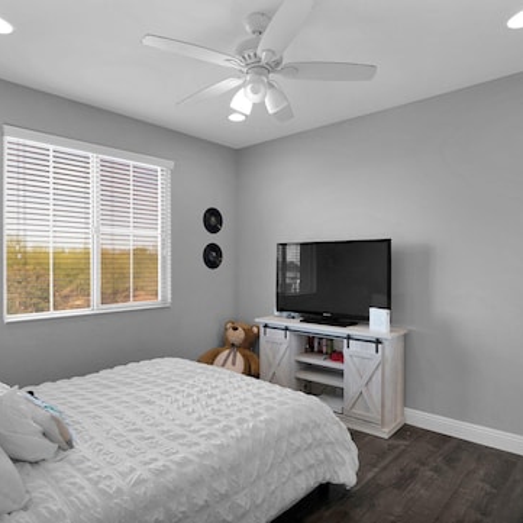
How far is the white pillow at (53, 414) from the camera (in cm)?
174.7
